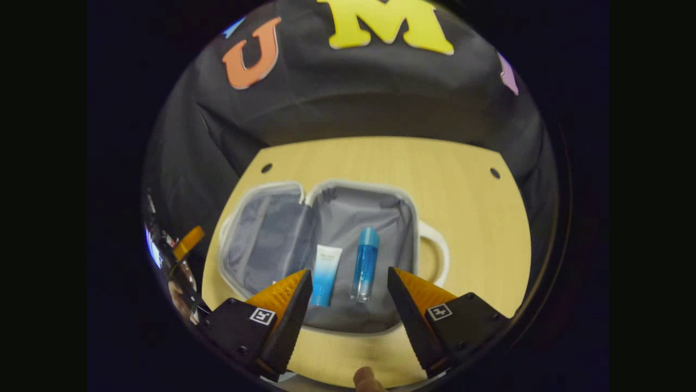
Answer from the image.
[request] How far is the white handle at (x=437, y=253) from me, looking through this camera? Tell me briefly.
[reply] 13.0 in or so.
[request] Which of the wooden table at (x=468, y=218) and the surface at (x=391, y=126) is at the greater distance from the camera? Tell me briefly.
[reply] The surface at (x=391, y=126) is deeper.
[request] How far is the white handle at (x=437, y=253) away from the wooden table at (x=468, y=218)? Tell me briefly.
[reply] I'd say 5.4 in.
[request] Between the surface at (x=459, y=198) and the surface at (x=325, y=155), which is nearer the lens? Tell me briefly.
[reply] The surface at (x=459, y=198) is closer to the camera.
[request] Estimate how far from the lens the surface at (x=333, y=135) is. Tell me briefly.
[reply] The depth is 23.4 in.
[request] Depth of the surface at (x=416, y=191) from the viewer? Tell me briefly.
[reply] It's 16.7 in away.
